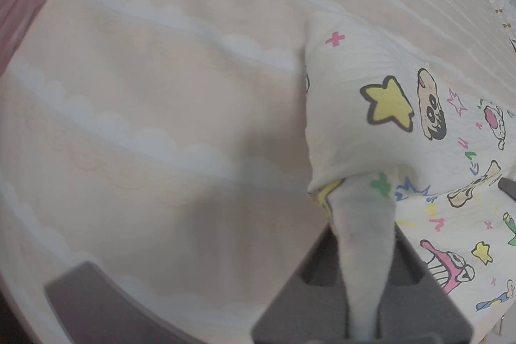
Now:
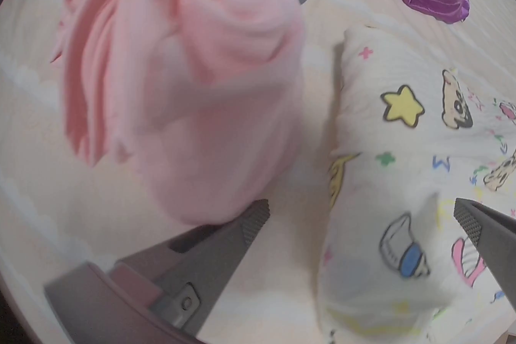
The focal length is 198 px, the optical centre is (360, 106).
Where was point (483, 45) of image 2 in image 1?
out of view
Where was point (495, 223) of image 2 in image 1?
on the gripper
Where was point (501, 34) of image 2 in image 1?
out of view
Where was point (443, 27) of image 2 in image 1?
out of view
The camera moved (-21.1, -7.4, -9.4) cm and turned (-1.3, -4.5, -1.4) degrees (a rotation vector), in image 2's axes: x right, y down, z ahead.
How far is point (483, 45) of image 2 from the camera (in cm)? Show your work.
Match in image 1: out of view, so can't triangulate
Estimated depth ≈ 31.6 cm
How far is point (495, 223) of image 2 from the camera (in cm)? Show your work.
Match in image 1: it moves with the camera, so can't triangulate
Estimated depth ≈ 6.0 cm
